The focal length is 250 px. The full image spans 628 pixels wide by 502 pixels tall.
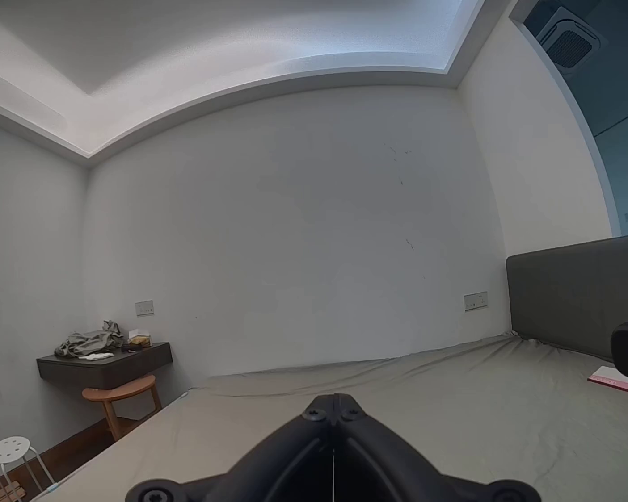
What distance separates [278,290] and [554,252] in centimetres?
151.7

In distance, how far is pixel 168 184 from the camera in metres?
1.613

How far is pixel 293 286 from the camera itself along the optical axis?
1444 mm

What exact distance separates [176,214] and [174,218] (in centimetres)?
2.8

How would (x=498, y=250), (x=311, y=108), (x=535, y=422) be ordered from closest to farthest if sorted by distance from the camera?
(x=535, y=422) → (x=498, y=250) → (x=311, y=108)

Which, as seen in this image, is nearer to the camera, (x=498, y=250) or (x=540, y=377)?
(x=540, y=377)

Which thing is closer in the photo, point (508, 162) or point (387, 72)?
point (508, 162)

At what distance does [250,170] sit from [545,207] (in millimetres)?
1742

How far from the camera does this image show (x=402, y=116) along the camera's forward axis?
154.9cm

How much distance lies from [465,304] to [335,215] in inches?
38.02

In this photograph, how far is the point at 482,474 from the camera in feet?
1.063

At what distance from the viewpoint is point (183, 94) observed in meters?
1.592

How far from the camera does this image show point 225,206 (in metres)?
1.550

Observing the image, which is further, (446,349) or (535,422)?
(446,349)

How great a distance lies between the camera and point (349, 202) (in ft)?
4.880

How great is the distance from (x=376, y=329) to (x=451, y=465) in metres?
0.978

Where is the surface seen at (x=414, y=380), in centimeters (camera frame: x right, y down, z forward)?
(44.0, 56.4, 95.8)

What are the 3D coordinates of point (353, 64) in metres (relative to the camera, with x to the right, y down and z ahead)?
(0.248, -1.359, 1.516)

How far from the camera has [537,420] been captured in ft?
1.373

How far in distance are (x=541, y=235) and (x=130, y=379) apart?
237.0 cm

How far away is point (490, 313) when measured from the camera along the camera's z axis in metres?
1.314

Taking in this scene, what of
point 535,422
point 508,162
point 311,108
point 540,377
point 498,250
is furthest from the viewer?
point 311,108

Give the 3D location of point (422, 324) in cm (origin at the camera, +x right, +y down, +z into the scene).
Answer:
(63.2, 42.1, 134.9)
